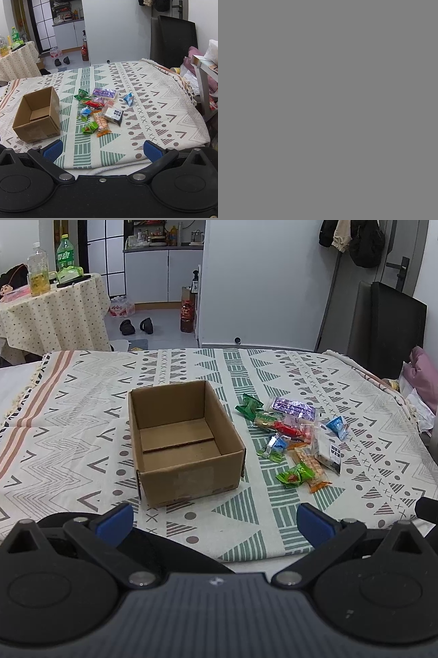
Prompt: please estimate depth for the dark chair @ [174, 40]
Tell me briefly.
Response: Roughly 69.4 cm from the viewpoint.

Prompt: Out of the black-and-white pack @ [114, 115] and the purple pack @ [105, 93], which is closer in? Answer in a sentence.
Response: That's the black-and-white pack.

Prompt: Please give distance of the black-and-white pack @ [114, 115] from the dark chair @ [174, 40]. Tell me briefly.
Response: Around 72.6 cm.

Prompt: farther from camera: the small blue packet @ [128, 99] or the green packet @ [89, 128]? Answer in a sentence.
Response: It's the small blue packet.

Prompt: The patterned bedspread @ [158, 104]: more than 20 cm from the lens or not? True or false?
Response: True.

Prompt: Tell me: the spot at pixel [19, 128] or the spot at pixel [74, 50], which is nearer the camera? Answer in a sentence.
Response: The spot at pixel [19, 128] is in front.

